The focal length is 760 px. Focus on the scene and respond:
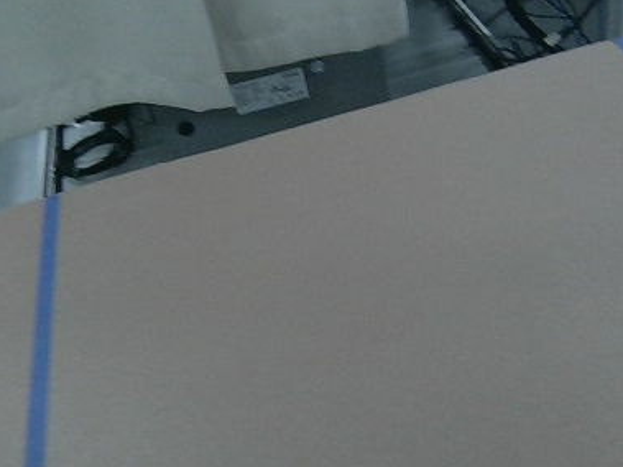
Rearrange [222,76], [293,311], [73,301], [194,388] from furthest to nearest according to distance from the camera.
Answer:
[222,76]
[73,301]
[293,311]
[194,388]

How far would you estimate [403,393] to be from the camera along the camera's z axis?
0.345m

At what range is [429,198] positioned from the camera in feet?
1.443

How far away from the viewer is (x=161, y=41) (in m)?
1.038

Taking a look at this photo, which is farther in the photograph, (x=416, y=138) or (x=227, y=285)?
(x=416, y=138)

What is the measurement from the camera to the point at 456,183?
445mm

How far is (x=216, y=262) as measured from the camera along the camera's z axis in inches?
17.15

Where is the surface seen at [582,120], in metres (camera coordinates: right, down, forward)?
(0.165, -0.068, 0.464)

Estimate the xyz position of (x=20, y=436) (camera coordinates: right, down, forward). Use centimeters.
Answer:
(-14.1, 9.9, 37.0)

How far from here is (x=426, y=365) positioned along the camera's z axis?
1.163 feet

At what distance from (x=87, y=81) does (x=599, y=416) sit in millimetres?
944

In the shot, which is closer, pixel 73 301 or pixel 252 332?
pixel 252 332

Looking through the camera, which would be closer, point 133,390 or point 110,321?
point 133,390

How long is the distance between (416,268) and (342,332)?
0.055 metres

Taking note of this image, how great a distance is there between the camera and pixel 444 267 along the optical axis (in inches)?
15.65

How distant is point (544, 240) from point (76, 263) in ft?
0.884

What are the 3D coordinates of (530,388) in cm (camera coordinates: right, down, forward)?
(9.6, 6.8, 33.5)

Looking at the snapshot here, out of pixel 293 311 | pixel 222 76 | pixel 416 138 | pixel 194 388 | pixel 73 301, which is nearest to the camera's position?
pixel 194 388

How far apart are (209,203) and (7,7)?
0.687m

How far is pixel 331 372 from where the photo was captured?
1.188ft

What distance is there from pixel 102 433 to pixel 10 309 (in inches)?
4.65

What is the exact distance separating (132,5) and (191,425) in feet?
2.577

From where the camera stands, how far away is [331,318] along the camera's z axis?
387 mm
